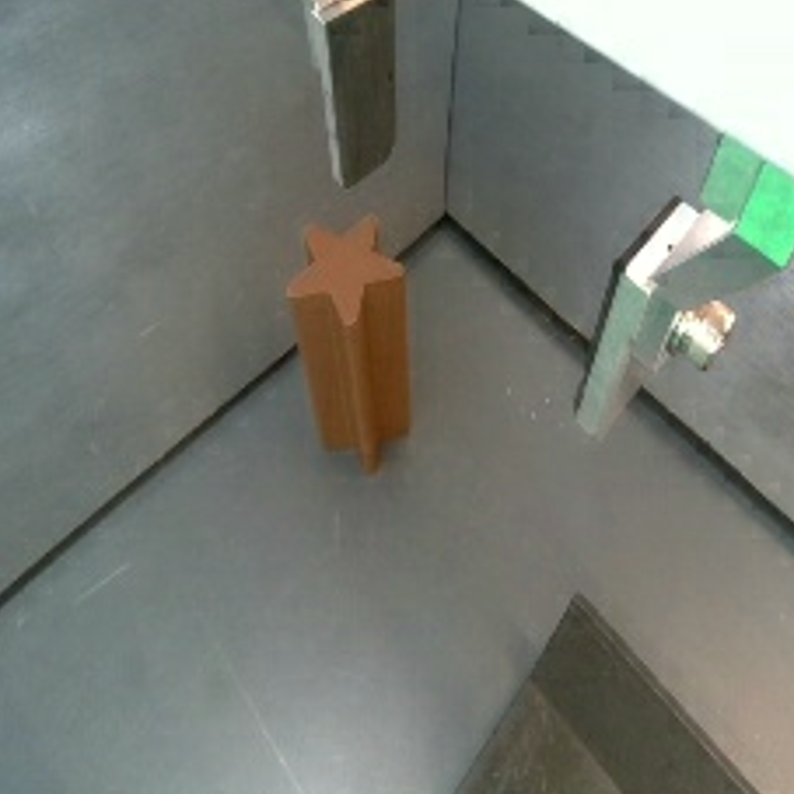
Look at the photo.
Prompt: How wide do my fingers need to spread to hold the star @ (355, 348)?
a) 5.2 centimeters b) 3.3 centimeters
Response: a) 5.2 centimeters

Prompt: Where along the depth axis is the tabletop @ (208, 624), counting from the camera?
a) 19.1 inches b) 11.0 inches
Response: b) 11.0 inches

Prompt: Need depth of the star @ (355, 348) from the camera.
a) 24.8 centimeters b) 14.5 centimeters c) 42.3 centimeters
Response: a) 24.8 centimeters

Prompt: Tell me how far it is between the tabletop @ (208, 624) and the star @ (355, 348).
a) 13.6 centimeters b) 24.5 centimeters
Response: a) 13.6 centimeters

